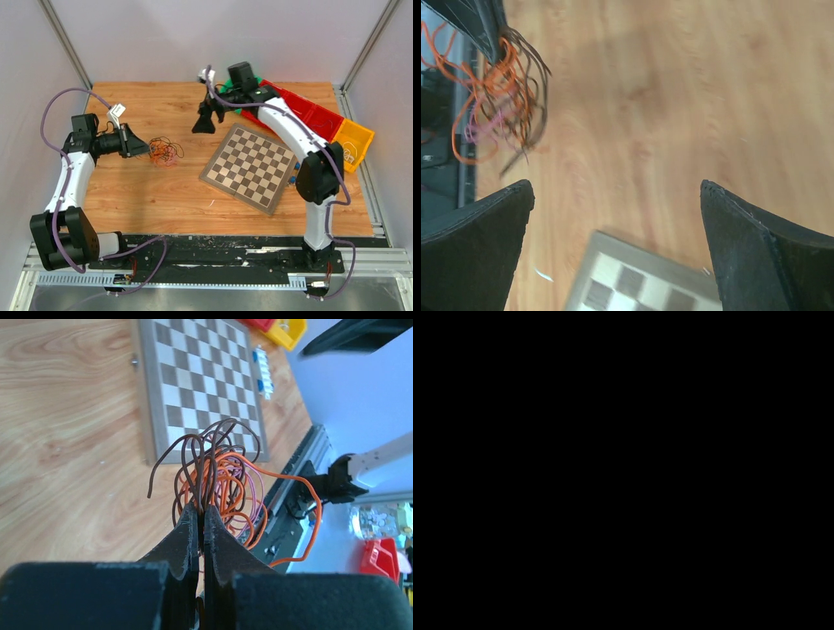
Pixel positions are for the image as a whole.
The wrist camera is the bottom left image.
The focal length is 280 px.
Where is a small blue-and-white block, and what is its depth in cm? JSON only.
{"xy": [261, 374], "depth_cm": 59.7}
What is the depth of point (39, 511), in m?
0.275
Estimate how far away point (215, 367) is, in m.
0.481
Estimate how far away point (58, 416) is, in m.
0.302
